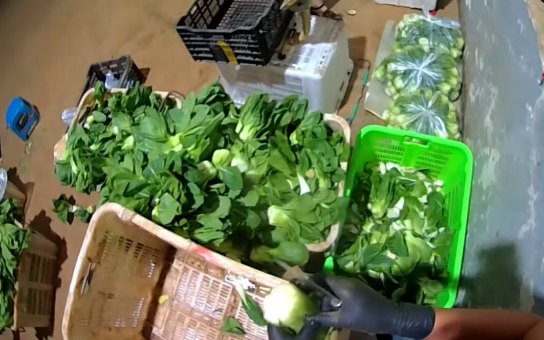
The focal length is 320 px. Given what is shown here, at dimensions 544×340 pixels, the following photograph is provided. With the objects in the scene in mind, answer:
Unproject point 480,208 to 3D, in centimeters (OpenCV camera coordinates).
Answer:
(78.0, 17.5, 100.6)

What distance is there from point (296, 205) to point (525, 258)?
26.77 inches

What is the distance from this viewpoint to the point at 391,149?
4.220ft

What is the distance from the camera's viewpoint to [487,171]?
39.72 inches

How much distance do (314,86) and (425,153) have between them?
22.88 inches

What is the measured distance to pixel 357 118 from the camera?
1593 millimetres

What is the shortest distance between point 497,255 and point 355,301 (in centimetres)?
74.6

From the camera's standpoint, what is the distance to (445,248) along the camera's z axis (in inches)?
41.86

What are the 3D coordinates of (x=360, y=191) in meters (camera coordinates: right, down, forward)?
(0.366, 0.094, 1.278)

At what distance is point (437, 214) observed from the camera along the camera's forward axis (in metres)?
1.158

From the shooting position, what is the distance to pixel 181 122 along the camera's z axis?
105.0 centimetres

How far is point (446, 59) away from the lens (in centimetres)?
138.8

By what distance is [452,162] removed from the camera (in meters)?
1.151

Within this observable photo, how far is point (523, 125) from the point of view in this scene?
2.417ft

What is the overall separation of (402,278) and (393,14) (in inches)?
66.77

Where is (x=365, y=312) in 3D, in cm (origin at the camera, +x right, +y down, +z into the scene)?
(11.0, 18.6, 36.3)

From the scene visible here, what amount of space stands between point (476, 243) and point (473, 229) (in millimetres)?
93
